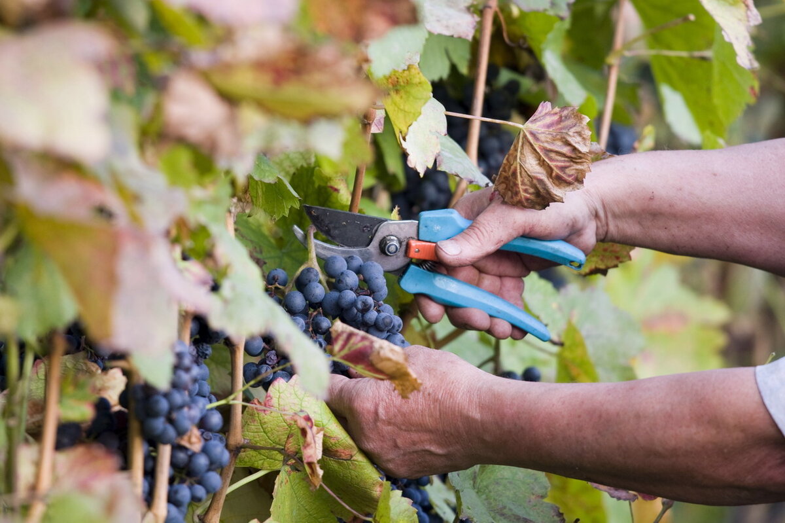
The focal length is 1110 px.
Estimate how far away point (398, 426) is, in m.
0.724
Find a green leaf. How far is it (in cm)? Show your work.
Position in the image: (334, 446)
Edge pixels: (250, 407), (377, 501)
Span in pixels = √((377 - 250)² + (501 - 407)²) = 158 px
Real span ≈ 10.0 cm
Distance from the camera = focal length · real span / span in pixels = 1110 · 10.0 / 158 = 70.3 cm
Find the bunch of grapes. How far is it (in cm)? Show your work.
Position in the image: (322, 310)
Edge pixels: (243, 368), (385, 280)
Span in pixels = √((385 - 243)² + (368 - 280)²) = 167 px
Real span ≈ 11.0 cm
Distance from the camera = focal length · real span / span in pixels = 1110 · 11.0 / 167 = 73.1 cm
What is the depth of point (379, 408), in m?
0.717
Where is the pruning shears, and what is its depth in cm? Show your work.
Position in the image: (420, 256)
Edge pixels: (295, 226), (577, 268)
Span in pixels = √((577 - 295)² + (268 - 226)²) = 285 px
Real span ≈ 20.8 cm
Distance from the camera = focal length · real span / span in pixels = 1110 · 20.8 / 285 = 81.0 cm
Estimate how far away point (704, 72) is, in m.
1.066
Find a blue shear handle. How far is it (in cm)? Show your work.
Position in the image: (521, 243)
Edge pixels: (420, 220), (585, 259)
Span in pixels = √((585 - 420)² + (259 - 220)²) = 170 px
Real span ≈ 12.8 cm
Distance from the camera = focal length · real span / span in pixels = 1110 · 12.8 / 170 = 83.6 cm
